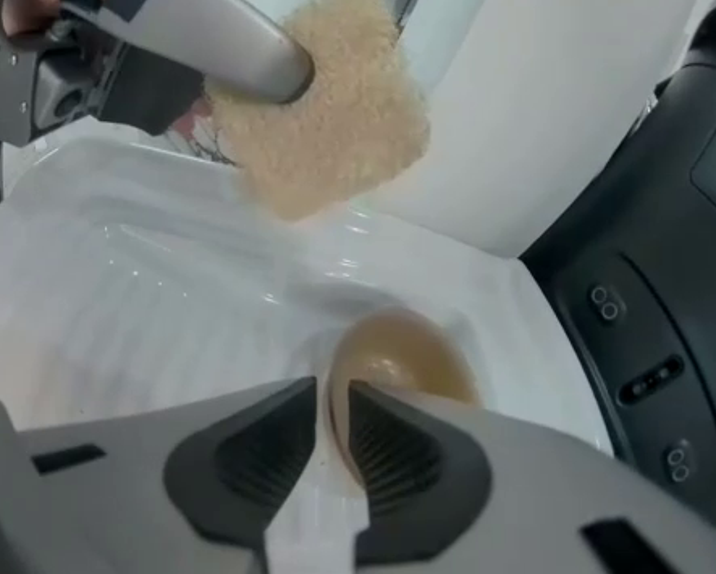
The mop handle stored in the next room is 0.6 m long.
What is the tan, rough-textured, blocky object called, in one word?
Sponge
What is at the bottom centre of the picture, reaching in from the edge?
Gripper jaws
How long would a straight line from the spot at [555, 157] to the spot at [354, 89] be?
~9.9 in.
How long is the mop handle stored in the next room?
The mop handle is 0.6 m long.
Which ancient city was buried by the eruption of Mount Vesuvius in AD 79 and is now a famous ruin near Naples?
Pompeii
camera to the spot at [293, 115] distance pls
~3.2 in.
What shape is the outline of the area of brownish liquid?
Roughly oval
